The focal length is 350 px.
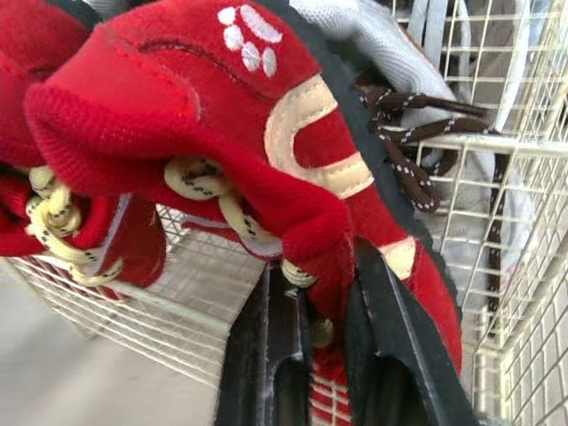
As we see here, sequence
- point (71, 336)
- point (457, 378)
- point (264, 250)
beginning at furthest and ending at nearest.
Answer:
point (71, 336) → point (264, 250) → point (457, 378)

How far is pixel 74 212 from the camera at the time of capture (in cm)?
9.6

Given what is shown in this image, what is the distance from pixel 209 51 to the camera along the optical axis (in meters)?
0.07

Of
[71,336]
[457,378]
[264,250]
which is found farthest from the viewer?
[71,336]

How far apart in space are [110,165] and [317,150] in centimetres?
4.8

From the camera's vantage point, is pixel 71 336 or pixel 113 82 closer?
pixel 113 82

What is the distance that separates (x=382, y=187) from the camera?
10.6cm

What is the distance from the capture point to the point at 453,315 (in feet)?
0.40

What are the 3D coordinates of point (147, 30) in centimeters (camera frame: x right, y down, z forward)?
(-2.6, -3.5, 6.6)

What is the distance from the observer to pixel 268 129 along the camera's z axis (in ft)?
0.25

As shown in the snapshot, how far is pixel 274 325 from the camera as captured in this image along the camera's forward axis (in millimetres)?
63

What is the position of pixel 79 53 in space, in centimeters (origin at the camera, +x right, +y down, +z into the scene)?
(-3.8, -3.0, 6.4)

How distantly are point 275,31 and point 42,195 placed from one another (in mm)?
74

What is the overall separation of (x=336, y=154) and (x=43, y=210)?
80 millimetres

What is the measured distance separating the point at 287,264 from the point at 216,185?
0.070ft

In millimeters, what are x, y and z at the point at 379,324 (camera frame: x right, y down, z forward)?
(17, 20, 62)

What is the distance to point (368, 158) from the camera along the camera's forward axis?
4.26 inches

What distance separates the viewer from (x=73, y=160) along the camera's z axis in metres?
0.06

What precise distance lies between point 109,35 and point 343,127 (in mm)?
58

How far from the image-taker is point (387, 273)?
72mm

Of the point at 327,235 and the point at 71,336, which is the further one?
the point at 71,336

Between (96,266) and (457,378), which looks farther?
(96,266)
